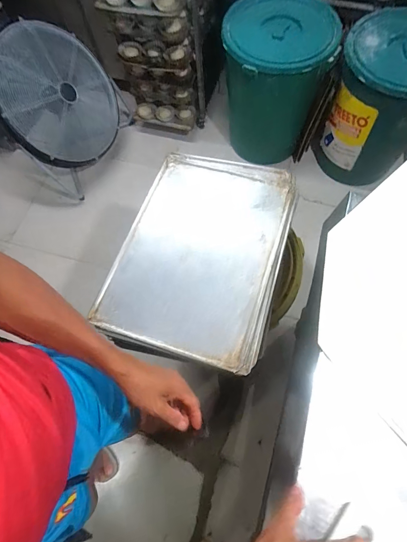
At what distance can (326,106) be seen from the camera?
133.0 cm

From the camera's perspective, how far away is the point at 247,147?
1.603 m

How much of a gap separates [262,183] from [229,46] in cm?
77.8

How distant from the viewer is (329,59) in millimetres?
1165

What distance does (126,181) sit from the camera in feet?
5.355

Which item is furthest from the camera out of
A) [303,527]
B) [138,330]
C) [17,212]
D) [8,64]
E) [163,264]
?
[17,212]

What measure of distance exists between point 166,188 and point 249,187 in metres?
0.206

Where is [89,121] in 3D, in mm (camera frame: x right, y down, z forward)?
(-541, -709, 1529)

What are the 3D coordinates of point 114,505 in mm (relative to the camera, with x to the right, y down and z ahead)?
(-322, 856, 1118)

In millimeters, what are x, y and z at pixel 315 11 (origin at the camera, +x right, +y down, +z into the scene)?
(457, -1053, 1283)

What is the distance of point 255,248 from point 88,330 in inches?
15.78

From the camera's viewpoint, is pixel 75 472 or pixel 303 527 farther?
pixel 75 472

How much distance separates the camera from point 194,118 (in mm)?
1661

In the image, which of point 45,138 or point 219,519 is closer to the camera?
point 219,519

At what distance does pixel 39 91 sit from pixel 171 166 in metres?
0.979

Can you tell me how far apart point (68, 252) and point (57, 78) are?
2.450 ft

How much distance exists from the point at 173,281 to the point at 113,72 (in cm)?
140.8

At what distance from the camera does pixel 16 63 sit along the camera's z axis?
1.325 metres

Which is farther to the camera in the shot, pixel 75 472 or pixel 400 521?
pixel 75 472

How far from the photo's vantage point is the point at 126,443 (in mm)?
1159

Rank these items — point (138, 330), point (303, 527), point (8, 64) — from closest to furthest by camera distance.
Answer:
point (303, 527)
point (138, 330)
point (8, 64)

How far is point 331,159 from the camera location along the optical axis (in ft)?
4.912

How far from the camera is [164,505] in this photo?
109.7cm
